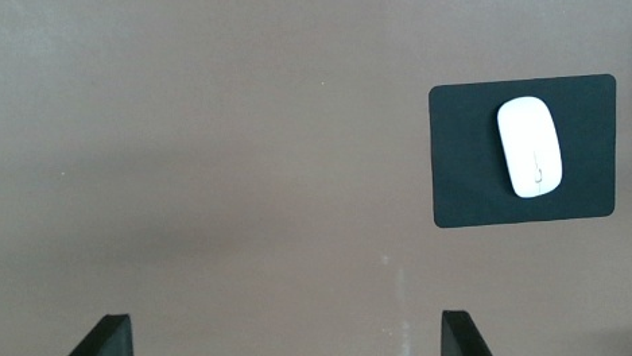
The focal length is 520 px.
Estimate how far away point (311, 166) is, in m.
0.584
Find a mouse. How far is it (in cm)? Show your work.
Position in the image: (526, 126)
Edges: (520, 98), (542, 194)
Size in pixels = √((542 − 520)² + (194 − 98)²) = 98 px
Actual size ≈ 10.7 cm
Distance from the camera = focal length × actual size ÷ size in pixels = 520 × 10.7 ÷ 98 = 56.8 cm
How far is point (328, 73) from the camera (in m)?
0.569
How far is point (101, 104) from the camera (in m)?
0.574
